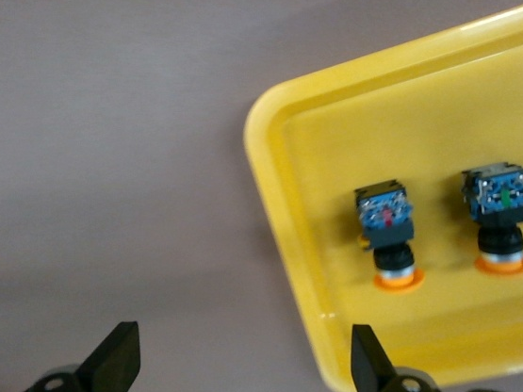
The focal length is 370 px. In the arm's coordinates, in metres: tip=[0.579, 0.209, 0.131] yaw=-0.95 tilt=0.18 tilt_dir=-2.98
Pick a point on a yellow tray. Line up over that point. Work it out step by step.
Yellow tray: pixel (416, 112)
Spot straight below the gripper: (271, 230)
Offset right in the picture ≈ 0.105 m
Offset up in the picture ≈ 0.091 m
Picture right, in the arm's axes = (cos(yaw), sin(yaw)) = (cos(-0.95), sin(-0.95)) = (0.582, -0.813)
Picture up, in the arm's axes = (-sin(yaw), cos(yaw)) = (0.813, 0.582)
Move = offset right × picture right + offset up × picture up = 0.105 × (0.582, -0.813) + 0.091 × (0.813, 0.582) = (0.135, -0.032) m
New position = tip + move = (0.579, 0.209) + (0.135, -0.032) = (0.714, 0.177) m
Distance to move = √(0.135² + (-0.032)²) = 0.139 m
Lined up before moving (within 0.02 m)? 0.139 ≥ 0.02, so no
